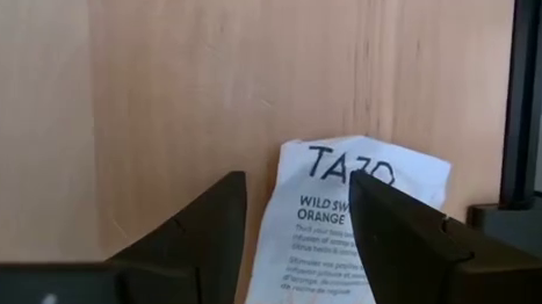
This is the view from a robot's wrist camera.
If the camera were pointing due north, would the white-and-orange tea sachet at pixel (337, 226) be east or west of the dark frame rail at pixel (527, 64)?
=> west
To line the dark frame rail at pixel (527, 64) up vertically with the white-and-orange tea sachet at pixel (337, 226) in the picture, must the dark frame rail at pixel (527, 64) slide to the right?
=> no
